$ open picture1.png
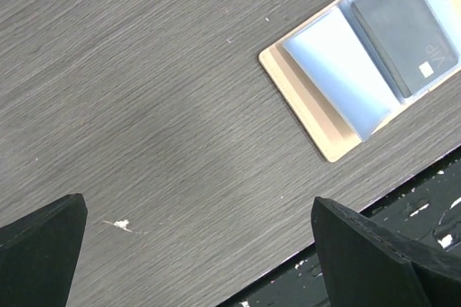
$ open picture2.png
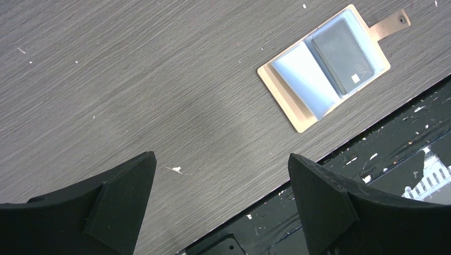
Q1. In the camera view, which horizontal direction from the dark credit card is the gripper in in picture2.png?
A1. left

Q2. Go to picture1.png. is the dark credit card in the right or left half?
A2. right

